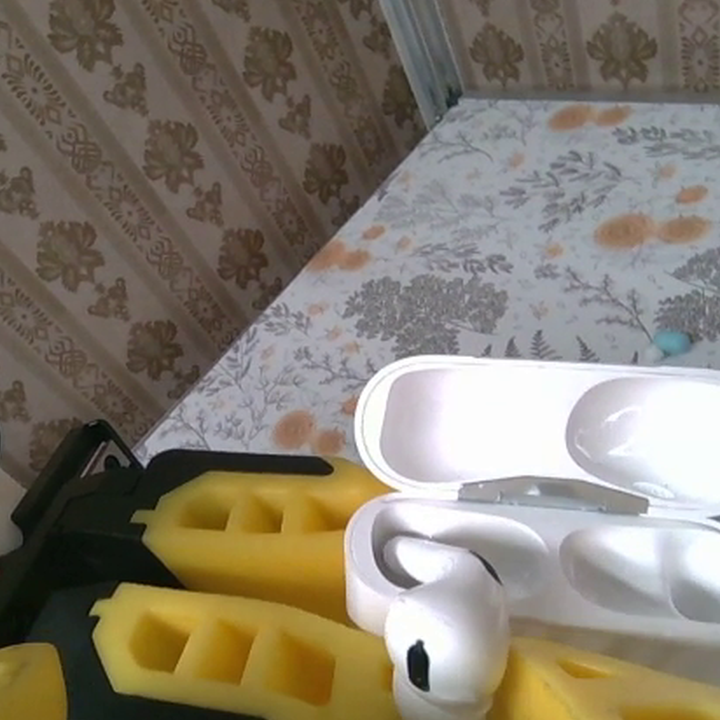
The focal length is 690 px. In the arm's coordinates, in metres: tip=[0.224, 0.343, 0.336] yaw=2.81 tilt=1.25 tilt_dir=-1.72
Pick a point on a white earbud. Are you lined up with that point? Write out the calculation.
White earbud: at (446, 631)
Going straight down, the gripper lands at: (299, 689)
Gap right in the picture ≈ 0.026 m
Gap up in the picture ≈ -0.003 m
Picture right, in the arm's axes = (cos(yaw), sin(yaw)) = (cos(2.81), sin(2.81)) = (-0.946, 0.326)
Picture up, in the arm's axes = (-sin(yaw), cos(yaw)) = (-0.326, -0.946)
Move = gap right · picture right + gap up · picture up = 0.026 · (-0.946, 0.326) + (-0.003) · (-0.326, -0.946) = (-0.024, 0.011) m
Goal = tip + move = (0.224, 0.343) + (-0.024, 0.011) = (0.200, 0.354) m
Length of the move = √((-0.024)² + 0.011²) = 0.026 m
Lined up (within 0.02 m)? 0.026 ≥ 0.02, so no
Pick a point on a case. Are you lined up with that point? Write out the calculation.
Case: at (586, 474)
Going straight down, the gripper lands at: (299, 689)
Gap right in the picture ≈ 0.047 m
Gap up in the picture ≈ 0.023 m
Picture right, in the arm's axes = (cos(yaw), sin(yaw)) = (cos(2.81), sin(2.81)) = (-0.946, 0.326)
Picture up, in the arm's axes = (-sin(yaw), cos(yaw)) = (-0.326, -0.946)
Move = gap right · picture right + gap up · picture up = 0.047 · (-0.946, 0.326) + 0.023 · (-0.326, -0.946) = (-0.052, -0.006) m
Goal = tip + move = (0.224, 0.343) + (-0.052, -0.006) = (0.172, 0.337) m
Length of the move = √((-0.052)² + (-0.006)²) = 0.052 m
Lined up (within 0.02 m)? 0.052 ≥ 0.02, so no
